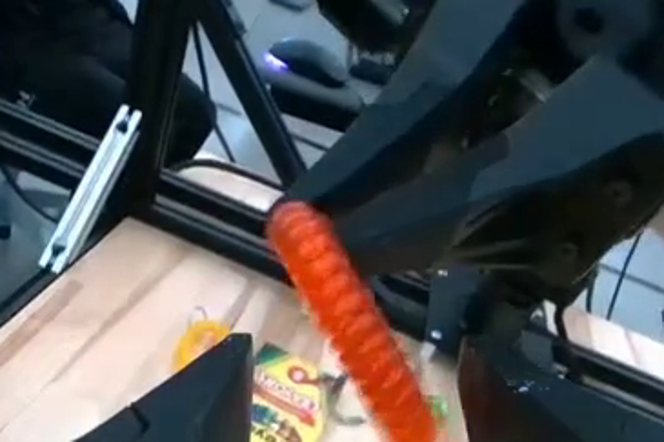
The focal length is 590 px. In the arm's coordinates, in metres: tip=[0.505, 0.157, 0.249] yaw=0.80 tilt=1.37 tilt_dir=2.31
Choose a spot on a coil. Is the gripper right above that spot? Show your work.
Coil: at (353, 330)
Spot straight below the gripper: (358, 359)
Gap right in the image ≈ -0.004 m
Gap up in the image ≈ -0.003 m
Image right, in the arm's axes = (cos(yaw), sin(yaw)) = (cos(0.80), sin(0.80)) = (0.697, 0.717)
Image up, in the arm's axes = (-sin(yaw), cos(yaw)) = (-0.717, 0.697)
Move = gap right × image right + gap up × image up = -0.004 × (0.697, 0.717) + (-0.003) × (-0.717, 0.697) = (-0.001, -0.005) m
New position = tip + move = (0.505, 0.157) + (-0.001, -0.005) = (0.504, 0.152) m
Length of the move = √((-0.001)² + (-0.005)²) = 0.005 m
Lined up (within 0.02 m)? 0.005 < 0.02, so yes
